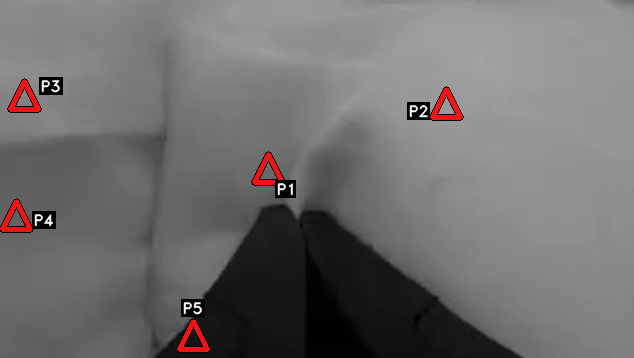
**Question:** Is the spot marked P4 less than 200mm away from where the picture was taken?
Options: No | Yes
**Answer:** Yes

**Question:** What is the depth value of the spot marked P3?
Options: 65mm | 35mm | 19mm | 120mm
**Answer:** 120mm

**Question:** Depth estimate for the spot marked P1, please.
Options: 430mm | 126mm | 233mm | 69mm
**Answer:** 126mm

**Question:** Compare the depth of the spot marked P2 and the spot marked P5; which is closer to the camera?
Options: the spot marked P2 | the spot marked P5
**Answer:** the spot marked P5

